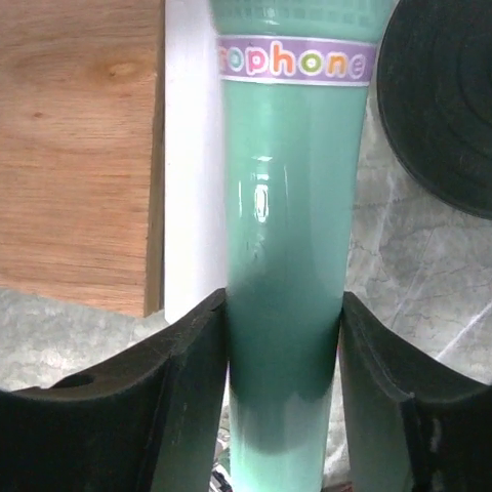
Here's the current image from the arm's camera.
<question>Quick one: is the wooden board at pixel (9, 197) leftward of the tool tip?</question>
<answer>Yep.</answer>
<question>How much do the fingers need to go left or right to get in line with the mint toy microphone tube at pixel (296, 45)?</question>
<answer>0.2 inches right.</answer>
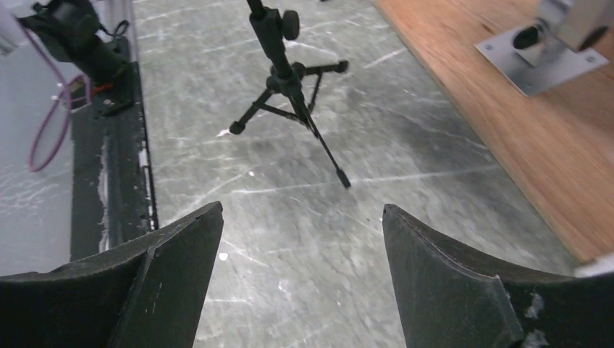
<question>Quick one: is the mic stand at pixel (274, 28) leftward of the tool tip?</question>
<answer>Yep.</answer>
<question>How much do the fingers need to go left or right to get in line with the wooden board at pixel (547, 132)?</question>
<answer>10.0 inches right.</answer>
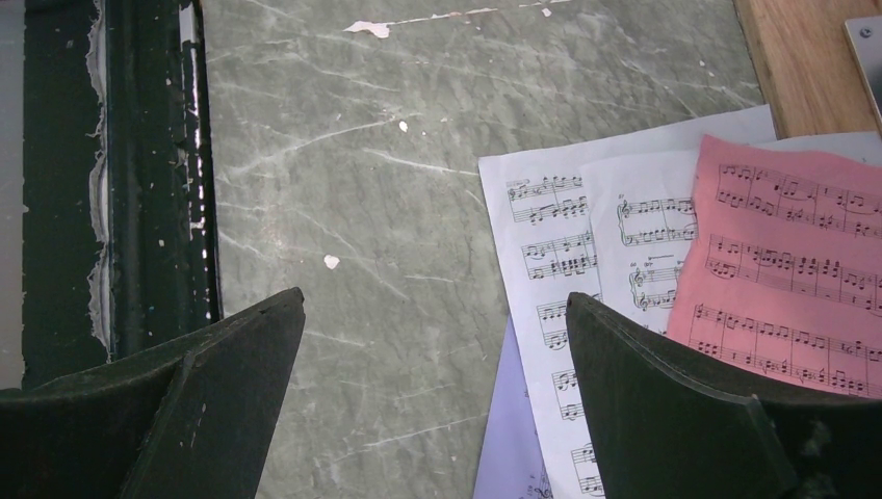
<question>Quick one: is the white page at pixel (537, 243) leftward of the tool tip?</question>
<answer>Nope.</answer>
